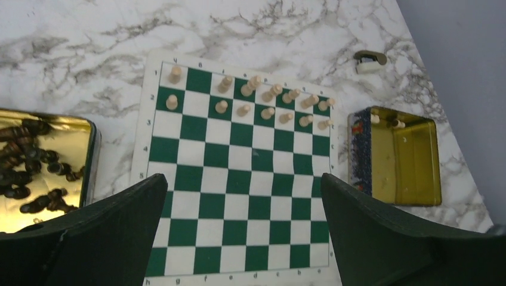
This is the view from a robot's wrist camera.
The beige pawn at pixel (225, 83) and the gold tin at pixel (392, 135) differ in depth, and the closer of them is the beige pawn.
A grasp on the white square at pixel (259, 226) requires a jaw opening of about 1.4 in.
The z-distance from the camera to the board is 15.7 in.
